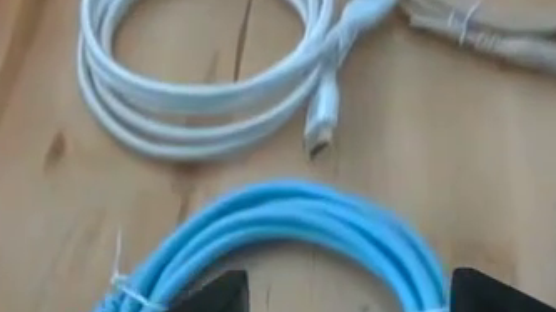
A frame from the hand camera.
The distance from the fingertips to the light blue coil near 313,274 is 0.120 metres.
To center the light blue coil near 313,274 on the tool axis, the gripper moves 0.005 metres to the left and 0.054 metres down.
